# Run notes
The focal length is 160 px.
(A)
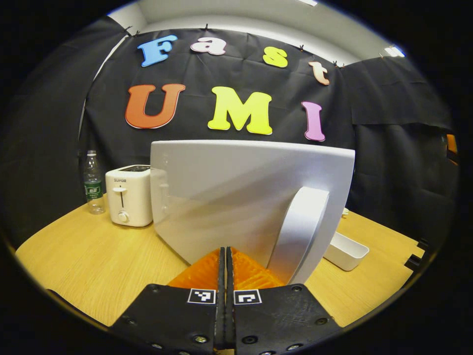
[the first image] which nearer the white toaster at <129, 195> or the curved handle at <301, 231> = The curved handle
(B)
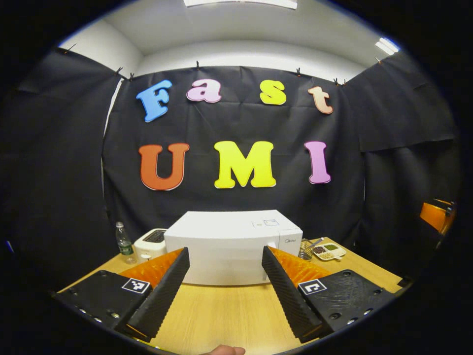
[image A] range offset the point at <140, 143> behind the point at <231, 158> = 46.8 centimeters
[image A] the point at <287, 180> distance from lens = 12.4 centimeters
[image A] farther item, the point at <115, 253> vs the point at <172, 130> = The point at <172, 130>
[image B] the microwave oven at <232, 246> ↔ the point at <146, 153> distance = 72.6 centimeters
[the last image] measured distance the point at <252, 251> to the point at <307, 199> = 57.6 centimeters
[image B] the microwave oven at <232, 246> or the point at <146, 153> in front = The microwave oven at <232, 246>
